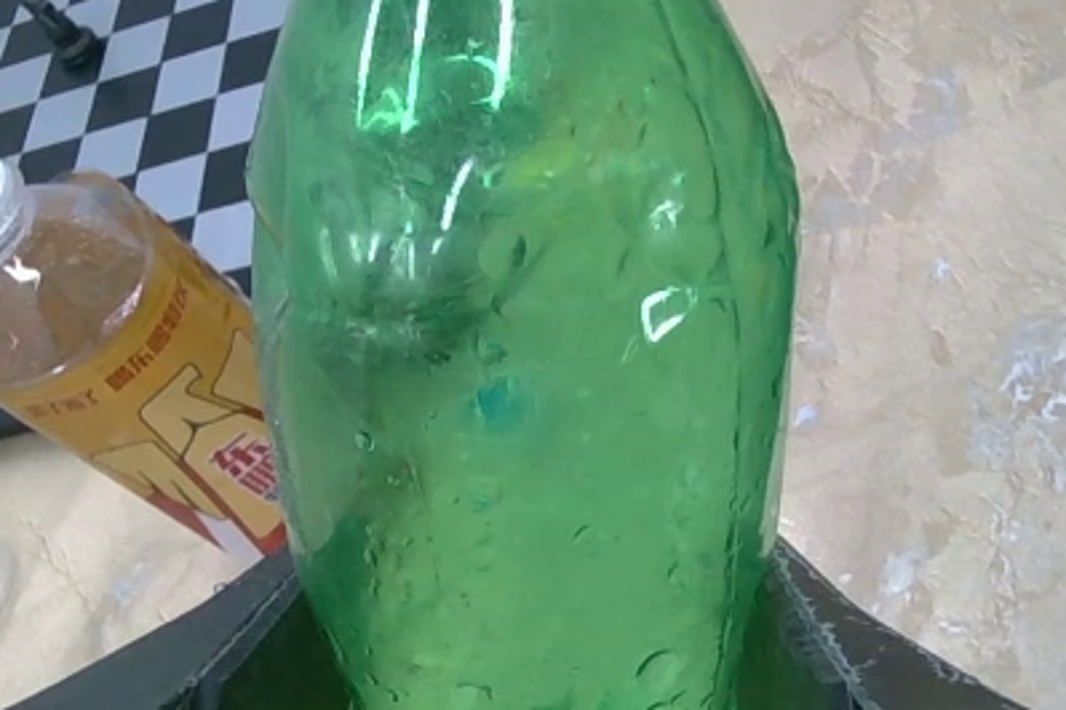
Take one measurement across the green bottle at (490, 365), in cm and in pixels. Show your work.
Real size ≈ 4.9 cm
Edge pixels: (263, 365), (784, 365)
Size in pixels = 784 - 263 = 521 px
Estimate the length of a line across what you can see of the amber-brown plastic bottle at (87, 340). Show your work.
Real size ≈ 6.1 cm
Edge pixels: (31, 425), (164, 226)
Size in pixels = sqrt((164 - 31)^2 + (425 - 226)^2) = 239 px
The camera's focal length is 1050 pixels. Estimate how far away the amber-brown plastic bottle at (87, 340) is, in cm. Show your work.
Distance = focal length * real size / size in pixels = 1050 * 6.1 / 239 = 26.8 cm
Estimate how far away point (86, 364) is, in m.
0.251
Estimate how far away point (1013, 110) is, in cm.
38.0
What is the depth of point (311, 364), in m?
0.089
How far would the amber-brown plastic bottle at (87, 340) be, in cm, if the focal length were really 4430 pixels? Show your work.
Distance = focal length * real size / size in pixels = 4430 * 6.1 / 239 = 113.1 cm
